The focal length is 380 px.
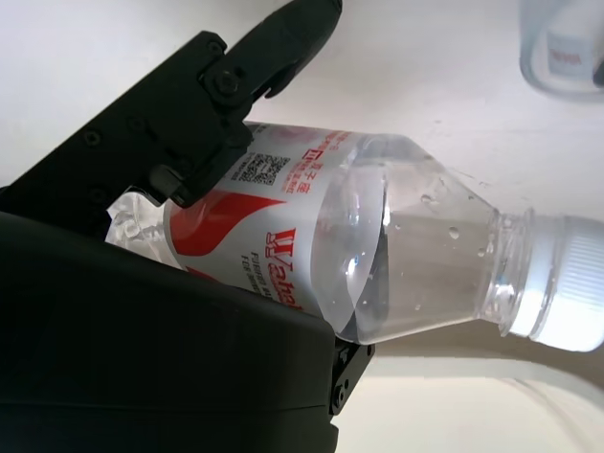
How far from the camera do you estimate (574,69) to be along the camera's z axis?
0.785ft

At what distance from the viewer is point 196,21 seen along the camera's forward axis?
0.694 ft

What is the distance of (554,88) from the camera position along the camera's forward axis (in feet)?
0.86

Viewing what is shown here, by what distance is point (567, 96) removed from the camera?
10.75 inches

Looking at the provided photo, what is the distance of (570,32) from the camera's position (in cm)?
20.5

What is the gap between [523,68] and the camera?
0.24 meters

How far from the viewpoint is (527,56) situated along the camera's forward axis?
227 mm
